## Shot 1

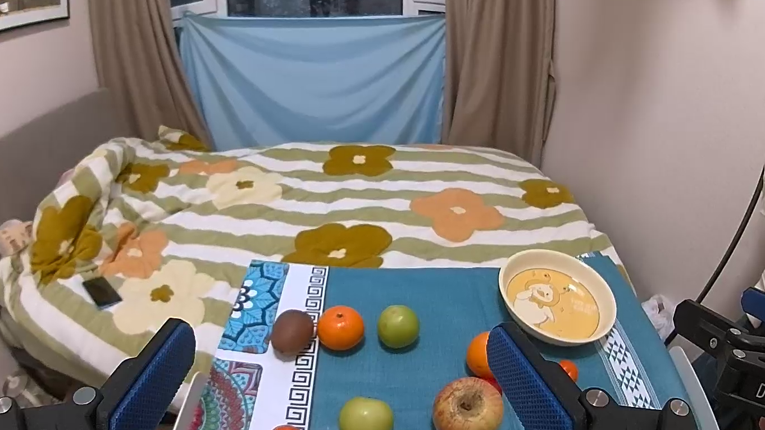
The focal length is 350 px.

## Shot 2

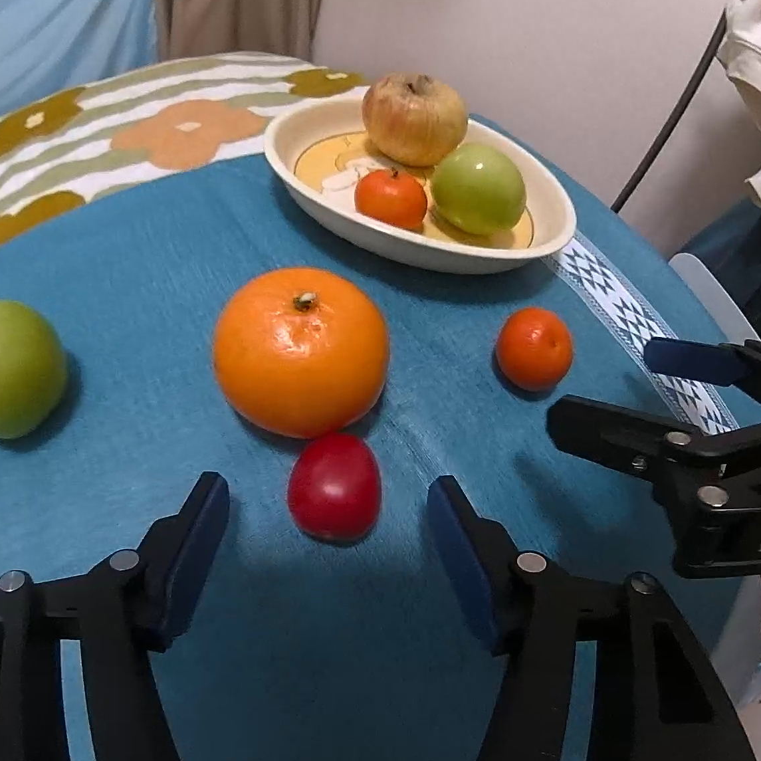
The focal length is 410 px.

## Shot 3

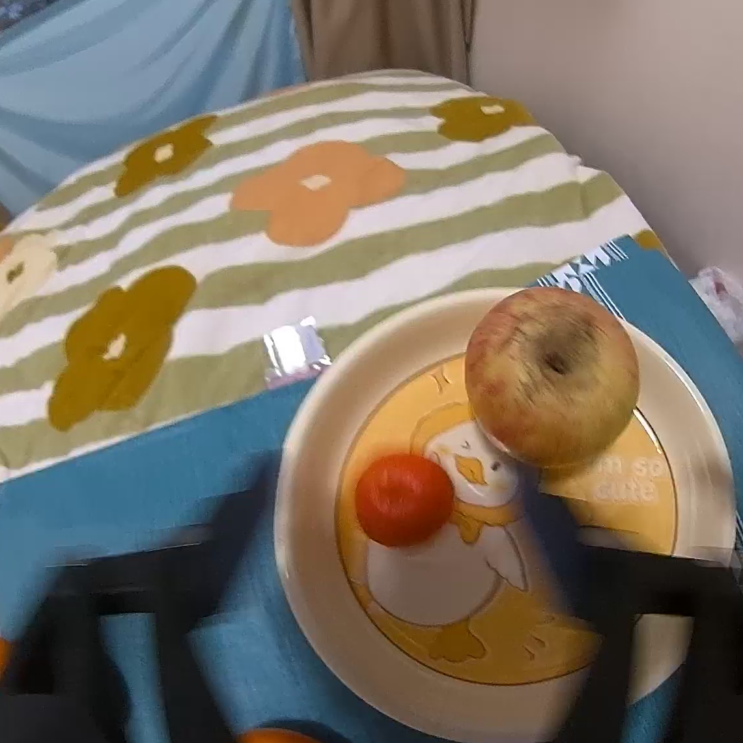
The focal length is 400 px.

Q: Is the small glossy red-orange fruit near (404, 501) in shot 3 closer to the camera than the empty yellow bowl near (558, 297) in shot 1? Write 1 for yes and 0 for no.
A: 1
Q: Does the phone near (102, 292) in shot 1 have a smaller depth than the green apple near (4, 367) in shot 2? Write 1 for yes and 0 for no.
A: 0
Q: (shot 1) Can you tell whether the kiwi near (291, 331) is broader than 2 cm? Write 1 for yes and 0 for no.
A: 1
